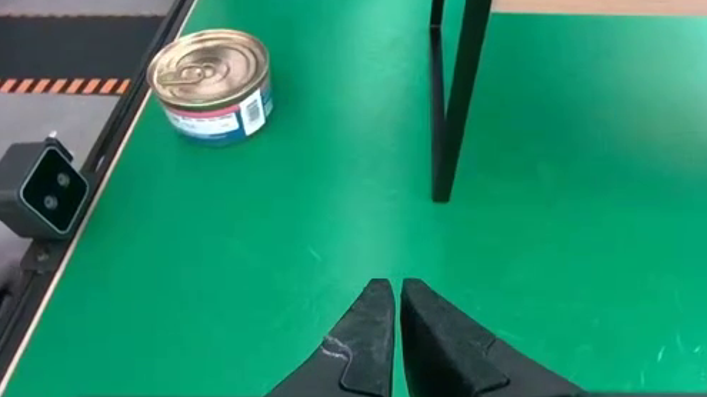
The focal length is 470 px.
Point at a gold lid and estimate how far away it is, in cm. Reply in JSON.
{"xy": [209, 69], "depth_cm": 33.4}
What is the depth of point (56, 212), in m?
0.29
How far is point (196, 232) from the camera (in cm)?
30.5
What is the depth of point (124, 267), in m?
0.29
